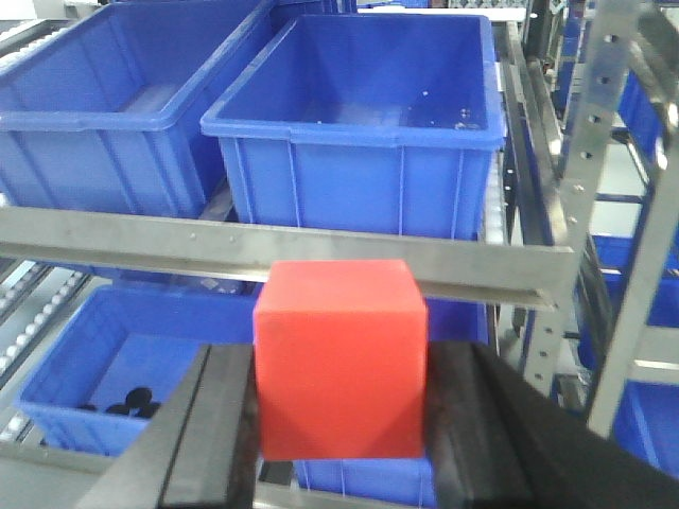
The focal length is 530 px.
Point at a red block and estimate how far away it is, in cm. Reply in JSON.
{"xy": [340, 317], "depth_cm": 9.8}
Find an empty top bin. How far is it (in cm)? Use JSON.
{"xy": [361, 180], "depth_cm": 65.7}
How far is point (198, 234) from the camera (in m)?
0.727
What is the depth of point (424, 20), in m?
1.168
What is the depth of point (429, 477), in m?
1.079
